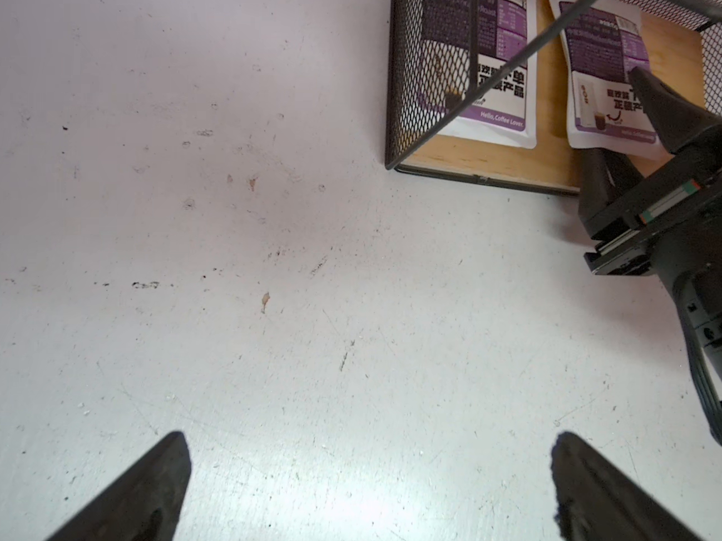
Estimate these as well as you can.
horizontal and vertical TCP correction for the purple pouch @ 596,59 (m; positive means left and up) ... [-0.165, +0.078]
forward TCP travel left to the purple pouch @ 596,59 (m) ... 0.234
